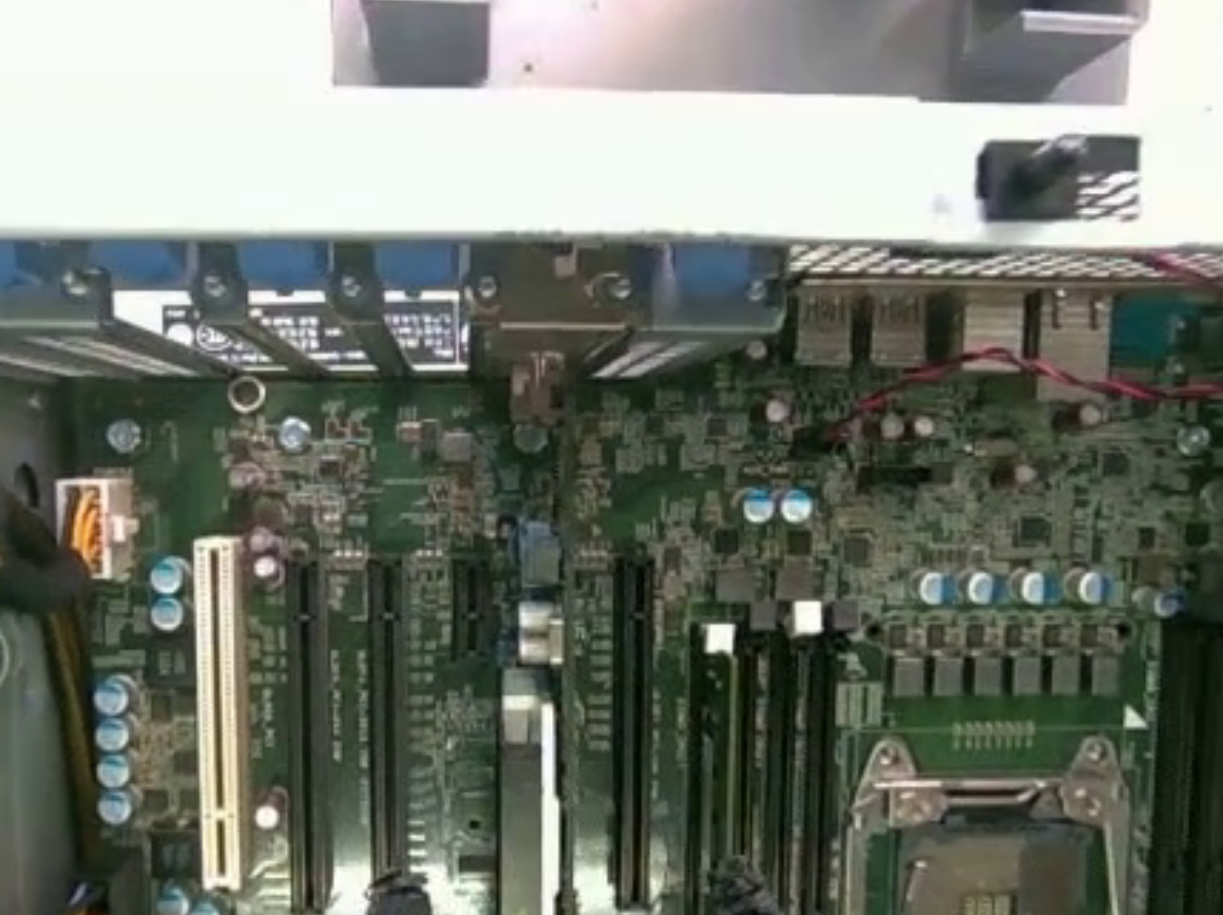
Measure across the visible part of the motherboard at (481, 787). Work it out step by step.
Real span ≈ 27.5 cm
Edge pixels: (108, 833), (1161, 706)
Apparent span = sqrt((1161 - 108)^2 + (833 - 706)^2) = 1061 px
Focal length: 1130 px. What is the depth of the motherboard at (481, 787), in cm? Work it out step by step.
Depth = focal length * real span / apparent span = 1130 * 27.5 / 1061 = 29.3 cm
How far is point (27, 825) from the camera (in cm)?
25.6
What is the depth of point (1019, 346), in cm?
25.5
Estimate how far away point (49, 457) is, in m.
0.270
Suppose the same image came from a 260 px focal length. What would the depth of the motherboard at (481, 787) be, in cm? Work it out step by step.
Depth = focal length * real span / apparent span = 260 * 27.5 / 1061 = 6.7 cm
